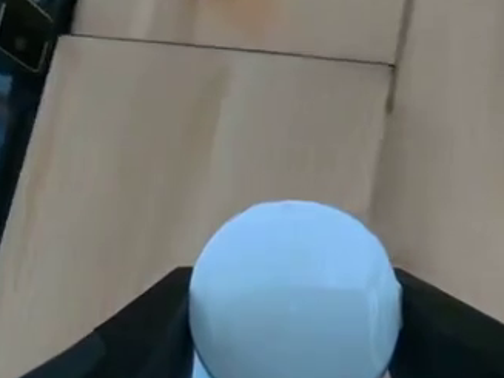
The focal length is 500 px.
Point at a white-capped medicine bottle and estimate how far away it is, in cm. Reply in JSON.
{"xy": [290, 317], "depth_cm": 8.6}
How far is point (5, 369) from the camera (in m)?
0.263
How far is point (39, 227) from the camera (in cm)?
27.6
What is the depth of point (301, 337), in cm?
8.5
